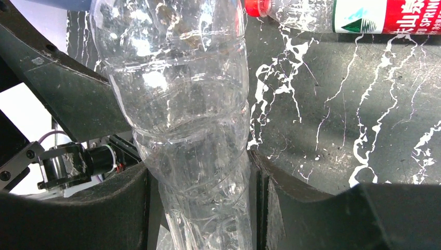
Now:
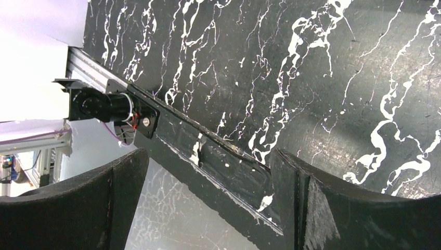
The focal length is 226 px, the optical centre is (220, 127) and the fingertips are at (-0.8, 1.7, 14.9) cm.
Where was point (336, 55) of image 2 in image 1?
[302, 101]
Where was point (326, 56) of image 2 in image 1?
[292, 102]
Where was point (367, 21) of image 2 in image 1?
[327, 66]
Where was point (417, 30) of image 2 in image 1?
[376, 74]
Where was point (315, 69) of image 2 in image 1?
[284, 115]
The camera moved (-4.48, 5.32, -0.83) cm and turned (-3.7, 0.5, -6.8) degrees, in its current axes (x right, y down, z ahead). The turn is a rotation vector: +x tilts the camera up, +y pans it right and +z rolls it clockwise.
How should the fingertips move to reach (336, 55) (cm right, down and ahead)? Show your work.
Match in image 1: (302, 101)
Lens distortion: small
With the camera's turn undone = (302, 101) rotated by (3.7, -0.5, 6.8) degrees = (304, 96)
Parallax in y = 96 - 55 = 41 px
Pixels from centre = 96 - 127 = -31 px
Depth = (focal length · move down - pixels from centre · move ahead) / parallax = (226 · 5.32 - (-31) · (-0.83)) / 41 = (1202.32 - 25.73) / 41 = 1176.59 / 41 = 28.7 cm
Right of the camera = (x - centre x) · depth / focal length = (336 - 220) · 28.7 / 226 = 14.7 cm
Down from the camera = (y - centre y) · depth / focal length = (55 - 127) · 28.7 / 226 = -9.1 cm
From the fingertips = (right, down, depth) - fingertips = (14.7, -9.1, 28.7) - (-0.8, 1.7, 14.9) = (15.5, -10.8, 13.8) cm
Would the fingertips close on that exact spot? no
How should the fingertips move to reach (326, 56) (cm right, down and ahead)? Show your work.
Match in image 1: (292, 102)
Lens distortion: small
With the camera's turn undone = (292, 102) rotated by (3.7, -0.5, 6.8) degrees = (294, 96)
Parallax in y = 96 - 56 = 40 px
Pixels from centre = 96 - 127 = -31 px
Depth = (focal length · move down - pixels from centre · move ahead) / parallax = (226 · 5.32 - (-31) · (-0.83)) / 40 = (1202.32 - 25.73) / 40 = 1176.59 / 40 = 29.4 cm
Right of the camera = (x - centre x) · depth / focal length = (326 - 220) · 29.4 / 226 = 13.8 cm
Down from the camera = (y - centre y) · depth / focal length = (56 - 127) · 29.4 / 226 = -9.2 cm
From the fingertips = (right, down, depth) - fingertips = (13.8, -9.2, 29.4) - (-0.8, 1.7, 14.9) = (14.6, -10.9, 14.5) cm
Would the fingertips close on that exact spot? no
